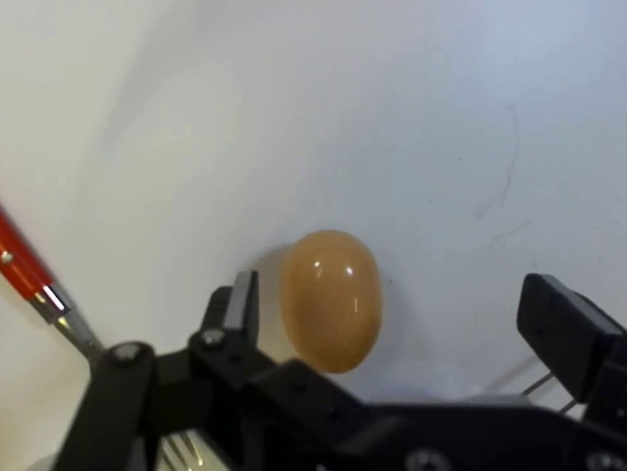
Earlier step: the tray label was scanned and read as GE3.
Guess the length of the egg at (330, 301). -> about 5.8 cm
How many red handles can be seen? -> One
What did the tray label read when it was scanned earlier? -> GE3
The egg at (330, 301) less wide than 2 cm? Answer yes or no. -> no
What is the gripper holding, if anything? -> Nothing
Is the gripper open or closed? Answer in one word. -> Open
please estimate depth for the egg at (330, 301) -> about 18.3 cm
